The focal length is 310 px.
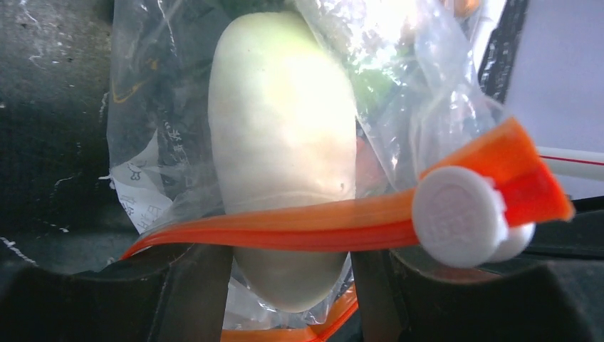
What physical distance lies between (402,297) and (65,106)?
17.2cm

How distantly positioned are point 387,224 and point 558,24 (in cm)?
68.9

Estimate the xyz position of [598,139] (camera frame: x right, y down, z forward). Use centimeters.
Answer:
(48.8, -5.6, 49.2)

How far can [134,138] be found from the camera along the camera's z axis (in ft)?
0.542

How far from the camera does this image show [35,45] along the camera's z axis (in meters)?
0.140

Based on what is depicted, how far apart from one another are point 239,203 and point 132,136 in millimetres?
97

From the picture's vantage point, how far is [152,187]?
0.161 metres

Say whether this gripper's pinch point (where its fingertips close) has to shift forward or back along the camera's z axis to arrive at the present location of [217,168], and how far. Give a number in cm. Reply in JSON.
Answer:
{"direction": "back", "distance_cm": 4.2}

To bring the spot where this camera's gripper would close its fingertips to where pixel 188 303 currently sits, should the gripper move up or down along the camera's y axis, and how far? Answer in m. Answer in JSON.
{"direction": "down", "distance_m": 0.017}

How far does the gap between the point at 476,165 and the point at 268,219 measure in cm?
5.6

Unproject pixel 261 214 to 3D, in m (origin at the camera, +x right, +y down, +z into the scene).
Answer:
(-0.011, 0.013, 0.096)

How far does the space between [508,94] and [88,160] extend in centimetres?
63.8

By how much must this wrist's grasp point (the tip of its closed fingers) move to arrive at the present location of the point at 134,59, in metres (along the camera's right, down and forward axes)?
(-0.083, -0.078, 0.012)

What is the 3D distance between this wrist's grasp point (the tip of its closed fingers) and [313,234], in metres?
0.067

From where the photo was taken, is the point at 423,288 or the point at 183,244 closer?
the point at 423,288

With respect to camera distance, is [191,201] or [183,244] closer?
[183,244]

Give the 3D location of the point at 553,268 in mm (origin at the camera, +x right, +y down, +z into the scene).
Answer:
(29, 11, 35)

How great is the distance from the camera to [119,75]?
0.529ft

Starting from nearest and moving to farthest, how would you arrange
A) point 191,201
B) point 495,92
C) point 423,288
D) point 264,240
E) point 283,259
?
point 423,288 → point 264,240 → point 283,259 → point 191,201 → point 495,92

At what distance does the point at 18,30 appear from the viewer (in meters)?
0.135

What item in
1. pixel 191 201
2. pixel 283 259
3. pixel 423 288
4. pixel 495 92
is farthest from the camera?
pixel 495 92

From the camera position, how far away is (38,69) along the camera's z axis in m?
0.142

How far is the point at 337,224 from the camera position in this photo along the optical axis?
0.080 m

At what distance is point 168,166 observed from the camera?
0.160m

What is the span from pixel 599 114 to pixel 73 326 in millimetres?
698

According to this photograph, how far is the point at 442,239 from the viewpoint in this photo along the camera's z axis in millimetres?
62
